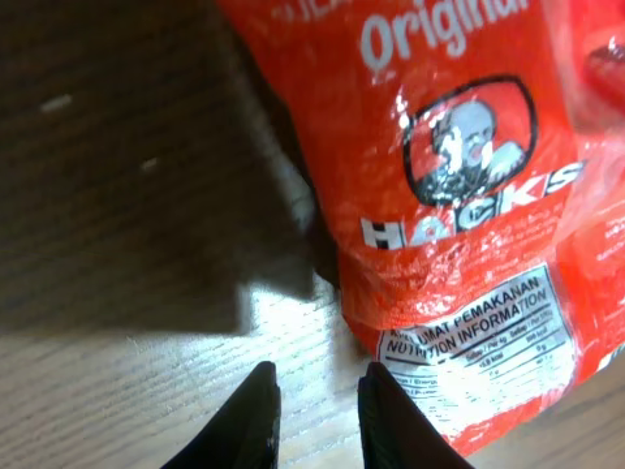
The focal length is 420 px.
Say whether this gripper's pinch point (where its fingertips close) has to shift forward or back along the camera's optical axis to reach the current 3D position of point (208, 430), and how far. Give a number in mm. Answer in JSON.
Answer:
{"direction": "back", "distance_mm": 31}

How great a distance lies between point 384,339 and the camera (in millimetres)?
85

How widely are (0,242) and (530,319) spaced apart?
105 mm

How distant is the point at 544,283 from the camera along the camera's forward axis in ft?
0.28

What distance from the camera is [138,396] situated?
0.10 m

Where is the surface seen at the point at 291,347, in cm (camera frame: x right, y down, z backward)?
(-0.6, 3.0, -11.3)

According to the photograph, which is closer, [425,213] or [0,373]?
[425,213]

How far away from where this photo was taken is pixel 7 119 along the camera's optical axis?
0.07 meters

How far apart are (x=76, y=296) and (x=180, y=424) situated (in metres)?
0.05

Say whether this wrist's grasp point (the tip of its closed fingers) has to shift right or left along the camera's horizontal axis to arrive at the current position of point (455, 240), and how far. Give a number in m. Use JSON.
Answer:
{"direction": "right", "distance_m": 0.023}

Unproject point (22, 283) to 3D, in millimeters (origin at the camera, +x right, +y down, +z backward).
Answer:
(-58, 10, -84)

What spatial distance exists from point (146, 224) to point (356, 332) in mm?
50

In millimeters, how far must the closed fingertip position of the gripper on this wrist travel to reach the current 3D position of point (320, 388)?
30

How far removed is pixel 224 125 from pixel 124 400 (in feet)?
0.23

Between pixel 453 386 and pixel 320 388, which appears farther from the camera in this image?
pixel 320 388

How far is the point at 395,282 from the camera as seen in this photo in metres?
0.07

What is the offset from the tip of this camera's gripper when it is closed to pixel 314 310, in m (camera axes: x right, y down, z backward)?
(0.001, -0.014, -0.014)

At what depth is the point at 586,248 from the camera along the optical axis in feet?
0.28

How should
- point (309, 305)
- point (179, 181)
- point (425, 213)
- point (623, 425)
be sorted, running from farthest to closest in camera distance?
point (623, 425) → point (309, 305) → point (179, 181) → point (425, 213)

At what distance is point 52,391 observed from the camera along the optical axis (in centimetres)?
9.6

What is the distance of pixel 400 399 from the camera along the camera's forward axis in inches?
2.92

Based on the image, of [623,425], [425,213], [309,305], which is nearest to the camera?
[425,213]

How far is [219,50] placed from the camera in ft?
0.25

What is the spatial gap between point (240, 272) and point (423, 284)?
0.04 m

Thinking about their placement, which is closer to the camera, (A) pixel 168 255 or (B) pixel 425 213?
(B) pixel 425 213

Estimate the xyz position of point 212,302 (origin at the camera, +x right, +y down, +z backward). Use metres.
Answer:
(-0.023, 0.016, -0.099)

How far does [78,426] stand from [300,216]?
0.07 meters
